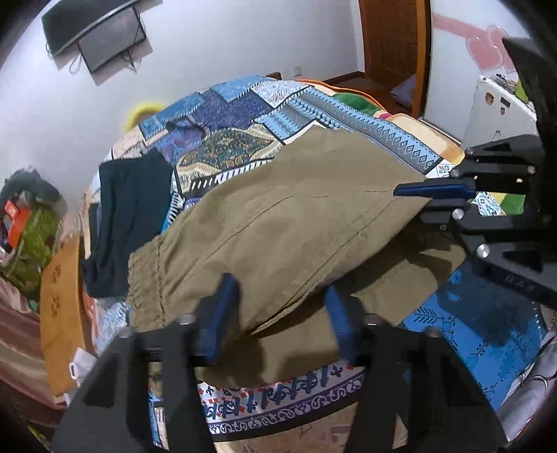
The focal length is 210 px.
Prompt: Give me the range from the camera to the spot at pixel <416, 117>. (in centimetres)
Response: About 109.6 centimetres

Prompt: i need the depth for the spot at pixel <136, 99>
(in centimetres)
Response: About 98.6 centimetres

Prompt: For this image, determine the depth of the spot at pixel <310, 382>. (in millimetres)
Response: About 103 millimetres

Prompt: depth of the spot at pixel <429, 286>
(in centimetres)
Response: About 12.2 centimetres

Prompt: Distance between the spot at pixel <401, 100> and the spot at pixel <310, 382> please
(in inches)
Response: About 73.8 inches

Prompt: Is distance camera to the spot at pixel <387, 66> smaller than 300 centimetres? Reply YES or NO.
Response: YES

